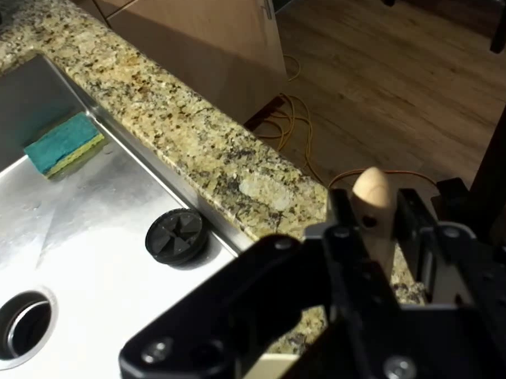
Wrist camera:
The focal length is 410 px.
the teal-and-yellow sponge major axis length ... 11.3 cm.
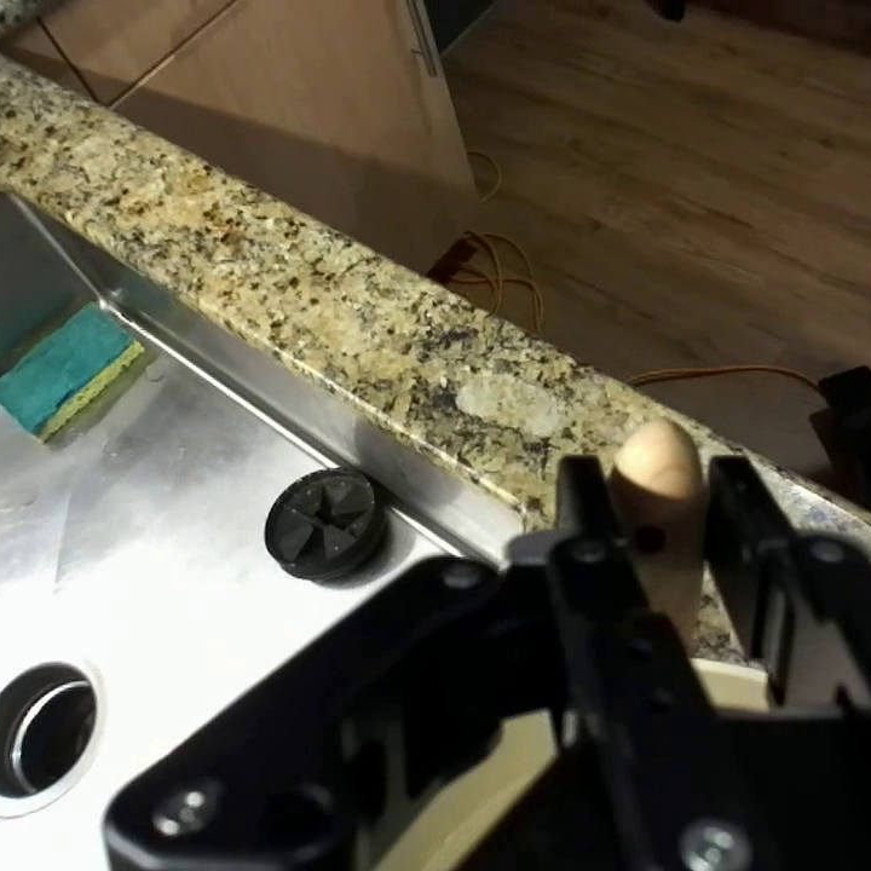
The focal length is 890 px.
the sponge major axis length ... 11.4 cm.
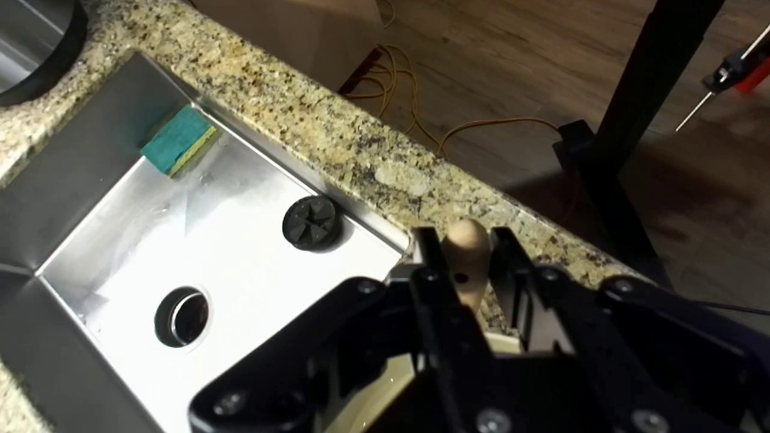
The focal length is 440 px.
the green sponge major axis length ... 11.2 cm.
